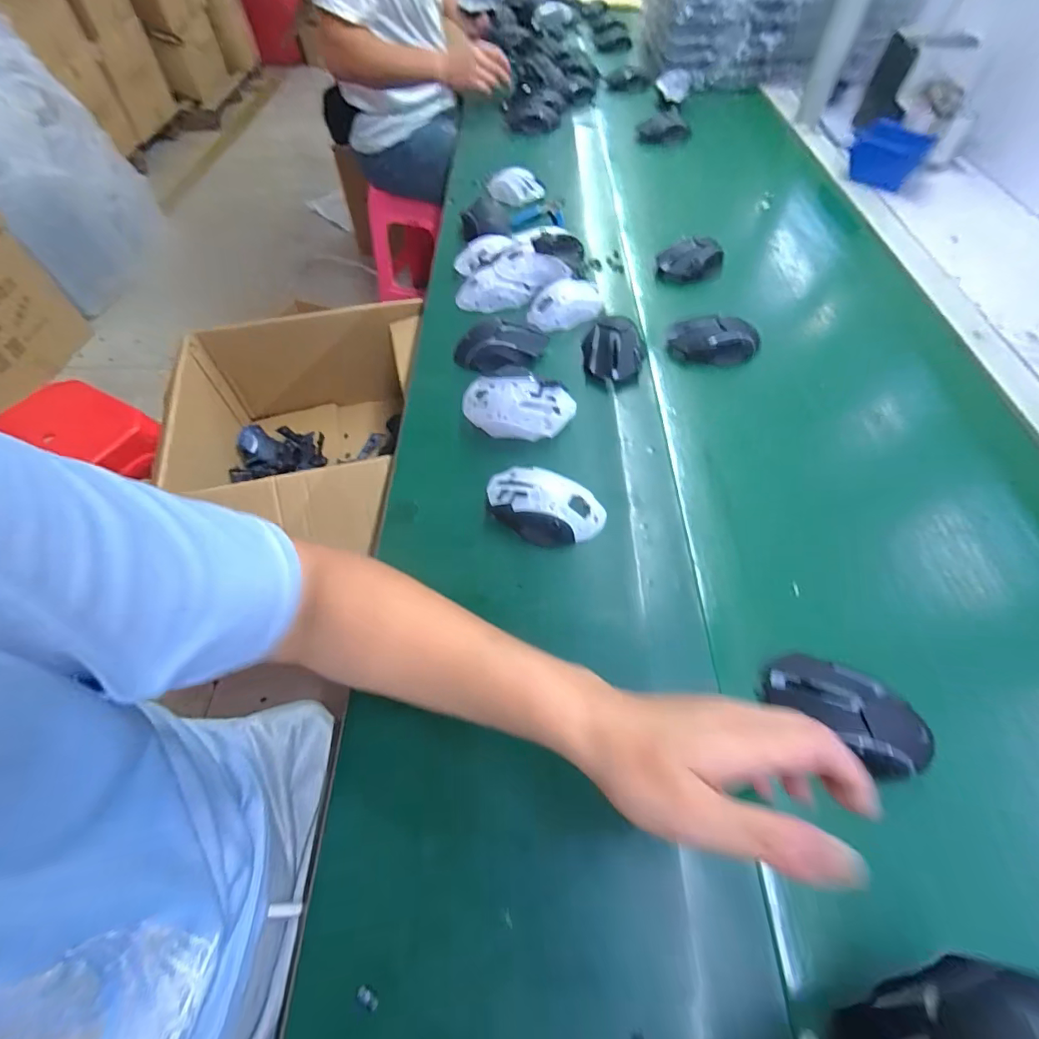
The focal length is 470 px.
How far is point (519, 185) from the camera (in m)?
0.790
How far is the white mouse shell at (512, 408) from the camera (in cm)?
51.5
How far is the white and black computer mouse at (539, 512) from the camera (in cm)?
46.4
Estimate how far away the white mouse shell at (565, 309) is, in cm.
63.3
